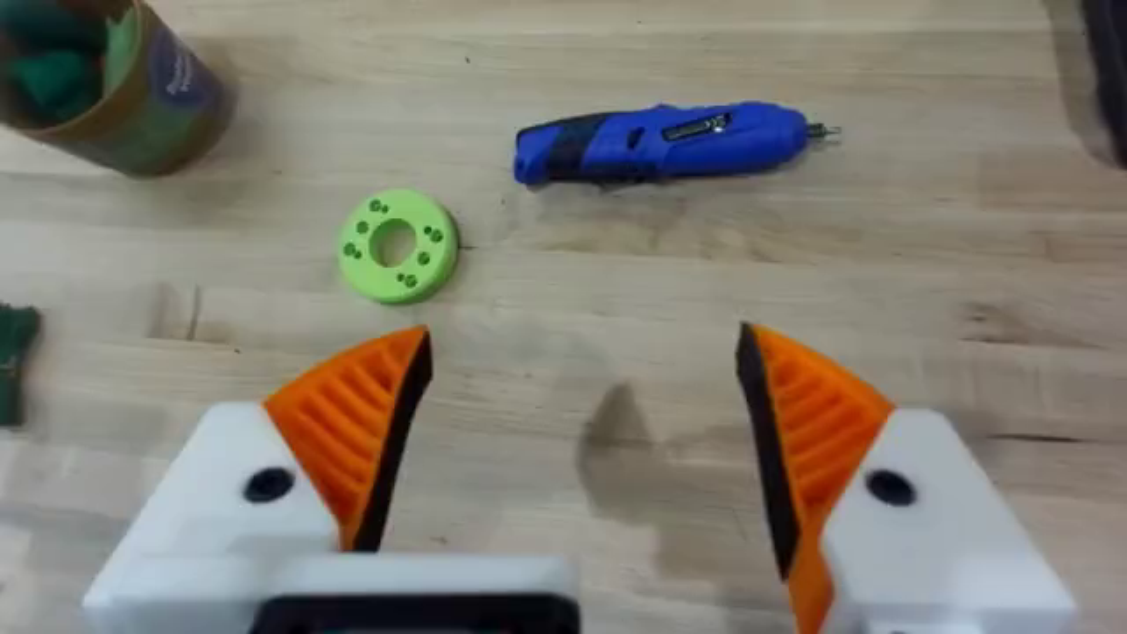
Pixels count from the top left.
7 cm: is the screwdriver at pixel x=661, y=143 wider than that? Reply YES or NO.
NO
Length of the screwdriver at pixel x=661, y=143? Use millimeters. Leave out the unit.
223
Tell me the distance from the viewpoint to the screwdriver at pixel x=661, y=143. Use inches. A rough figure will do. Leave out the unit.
17
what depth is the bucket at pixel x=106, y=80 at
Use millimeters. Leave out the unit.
484
